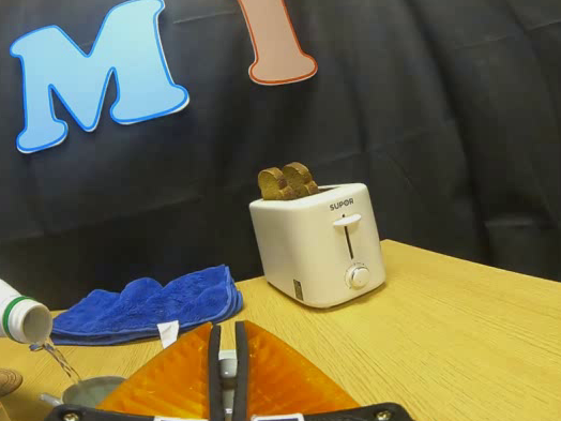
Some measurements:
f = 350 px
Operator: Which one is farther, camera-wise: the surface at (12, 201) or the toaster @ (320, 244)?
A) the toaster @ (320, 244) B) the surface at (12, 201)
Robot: B
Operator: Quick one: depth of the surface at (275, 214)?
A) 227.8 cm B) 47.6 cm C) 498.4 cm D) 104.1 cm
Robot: B
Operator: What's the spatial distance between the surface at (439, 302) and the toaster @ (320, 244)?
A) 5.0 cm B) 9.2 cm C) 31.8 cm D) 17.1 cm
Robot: D
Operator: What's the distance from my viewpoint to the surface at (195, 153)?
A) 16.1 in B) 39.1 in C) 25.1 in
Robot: C
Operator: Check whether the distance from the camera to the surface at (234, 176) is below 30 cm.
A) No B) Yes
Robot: A
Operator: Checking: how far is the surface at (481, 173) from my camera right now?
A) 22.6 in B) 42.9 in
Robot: A
